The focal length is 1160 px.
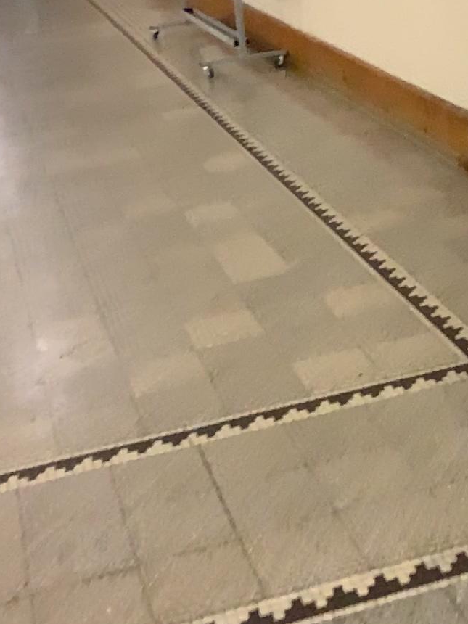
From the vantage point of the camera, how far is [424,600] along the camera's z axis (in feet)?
6.70

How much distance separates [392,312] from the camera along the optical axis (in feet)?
10.4

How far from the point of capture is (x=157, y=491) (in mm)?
2496

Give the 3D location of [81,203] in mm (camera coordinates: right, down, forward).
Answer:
(-568, -409, 4369)

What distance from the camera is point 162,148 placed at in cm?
491

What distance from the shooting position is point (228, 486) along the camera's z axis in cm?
248

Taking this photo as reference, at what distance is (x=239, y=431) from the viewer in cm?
270

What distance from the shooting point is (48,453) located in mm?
2701

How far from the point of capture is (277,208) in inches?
161

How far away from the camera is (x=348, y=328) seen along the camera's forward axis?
312 centimetres
